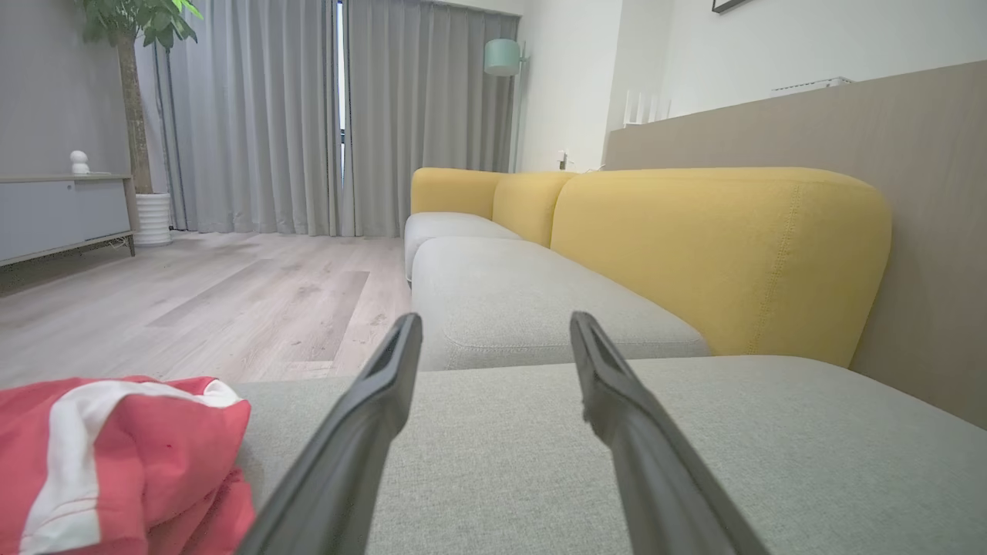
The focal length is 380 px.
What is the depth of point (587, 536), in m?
0.242
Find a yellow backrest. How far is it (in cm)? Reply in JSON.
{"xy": [749, 245], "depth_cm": 72.8}
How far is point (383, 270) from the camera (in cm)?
234.8
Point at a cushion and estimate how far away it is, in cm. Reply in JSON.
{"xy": [498, 291], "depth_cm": 83.3}
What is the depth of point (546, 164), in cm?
264.5
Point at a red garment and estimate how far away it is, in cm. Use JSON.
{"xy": [121, 479], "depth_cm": 15.9}
